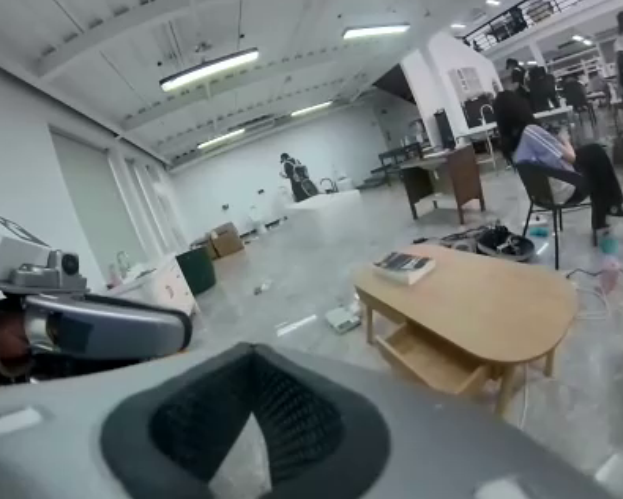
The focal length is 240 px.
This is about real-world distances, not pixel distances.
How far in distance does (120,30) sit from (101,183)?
6.228 ft

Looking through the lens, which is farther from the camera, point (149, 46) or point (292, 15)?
point (292, 15)

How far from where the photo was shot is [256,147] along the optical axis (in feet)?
15.702

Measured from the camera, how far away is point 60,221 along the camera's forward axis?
1.164 metres

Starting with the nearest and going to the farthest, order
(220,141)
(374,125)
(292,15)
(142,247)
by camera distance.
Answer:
1. (292,15)
2. (142,247)
3. (220,141)
4. (374,125)

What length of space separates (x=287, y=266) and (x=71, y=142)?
313.6cm

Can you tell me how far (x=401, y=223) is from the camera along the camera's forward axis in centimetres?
326.4

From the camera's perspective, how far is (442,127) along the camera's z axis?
4628mm

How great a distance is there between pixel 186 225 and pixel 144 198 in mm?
1382

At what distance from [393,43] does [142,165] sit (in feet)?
17.836

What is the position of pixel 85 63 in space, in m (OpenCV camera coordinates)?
(-2.074, -1.789, 1.221)

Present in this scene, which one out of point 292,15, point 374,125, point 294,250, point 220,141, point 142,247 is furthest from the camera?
point 374,125

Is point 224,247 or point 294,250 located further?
point 224,247

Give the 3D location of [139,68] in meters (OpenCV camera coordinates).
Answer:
(-1.839, -2.045, 1.771)

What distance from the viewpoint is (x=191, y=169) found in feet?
14.798

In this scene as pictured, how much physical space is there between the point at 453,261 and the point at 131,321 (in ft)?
4.165

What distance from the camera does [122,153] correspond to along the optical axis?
276.8 centimetres

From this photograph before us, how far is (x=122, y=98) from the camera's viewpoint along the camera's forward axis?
2089 mm

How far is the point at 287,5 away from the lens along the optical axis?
6.195 ft

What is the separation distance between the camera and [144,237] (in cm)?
288.6

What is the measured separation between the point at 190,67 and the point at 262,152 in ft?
8.663

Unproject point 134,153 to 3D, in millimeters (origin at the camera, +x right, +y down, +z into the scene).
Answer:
(-3052, -1671, 3233)

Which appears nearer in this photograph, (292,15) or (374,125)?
(292,15)
